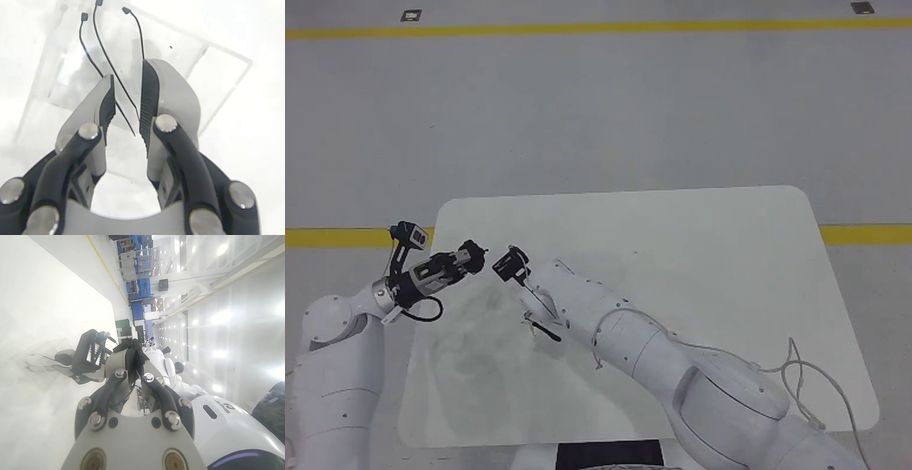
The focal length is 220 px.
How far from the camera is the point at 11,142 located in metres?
0.165

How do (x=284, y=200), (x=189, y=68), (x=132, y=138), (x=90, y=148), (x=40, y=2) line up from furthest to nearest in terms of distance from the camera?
1. (x=284, y=200)
2. (x=132, y=138)
3. (x=189, y=68)
4. (x=40, y=2)
5. (x=90, y=148)

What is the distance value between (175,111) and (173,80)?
16 millimetres

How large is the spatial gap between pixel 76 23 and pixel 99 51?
2.3 centimetres

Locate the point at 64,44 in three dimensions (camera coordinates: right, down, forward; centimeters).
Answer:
(-5.0, -4.7, 12.6)

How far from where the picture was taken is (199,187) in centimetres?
7.2

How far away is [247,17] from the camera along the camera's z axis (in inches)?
5.07

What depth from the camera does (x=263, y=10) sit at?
0.127m

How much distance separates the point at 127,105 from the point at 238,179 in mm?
125

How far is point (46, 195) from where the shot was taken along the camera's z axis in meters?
0.068

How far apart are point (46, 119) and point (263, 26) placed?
16.2 centimetres

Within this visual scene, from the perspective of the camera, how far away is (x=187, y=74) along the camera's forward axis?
0.147 meters

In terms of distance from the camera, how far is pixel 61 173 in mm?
74

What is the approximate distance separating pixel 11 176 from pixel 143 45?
156mm

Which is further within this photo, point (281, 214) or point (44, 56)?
point (281, 214)

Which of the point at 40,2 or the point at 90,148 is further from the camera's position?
the point at 40,2

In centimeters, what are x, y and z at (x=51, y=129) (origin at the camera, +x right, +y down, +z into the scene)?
(-7.0, 0.8, 16.2)

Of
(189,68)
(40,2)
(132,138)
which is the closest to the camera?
(40,2)

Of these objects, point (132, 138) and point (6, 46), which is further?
point (132, 138)

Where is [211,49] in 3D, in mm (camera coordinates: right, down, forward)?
(45, -47, 138)

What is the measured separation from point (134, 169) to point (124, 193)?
30 millimetres

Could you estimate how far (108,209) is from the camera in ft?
0.710

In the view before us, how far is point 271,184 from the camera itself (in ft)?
0.712
